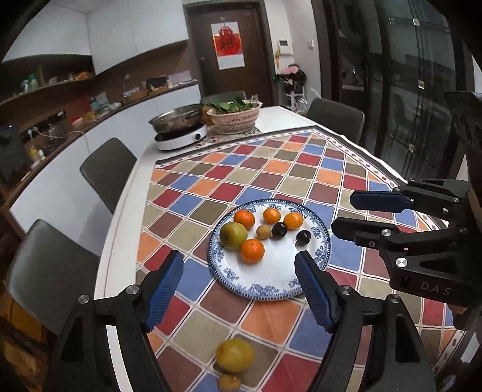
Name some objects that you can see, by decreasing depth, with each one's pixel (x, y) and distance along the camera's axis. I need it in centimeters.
gray chair: [228, 96]; 119.8 cm
green leafy vegetable: [238, 105]; 80.4 cm
pink plastic basket: [239, 122]; 70.9 cm
white induction cooker: [177, 140]; 68.8 cm
gray chair: [107, 170]; 68.2 cm
gray chair: [348, 121]; 65.2 cm
metal pan: [181, 118]; 64.7 cm
orange tangerine: [244, 217]; 33.9 cm
small brown fruit: [264, 231]; 32.3 cm
dark round fruit: [279, 229]; 31.8 cm
dark round fruit: [303, 237]; 29.9 cm
orange tangerine: [252, 250]; 28.5 cm
blue and white plate: [274, 277]; 27.0 cm

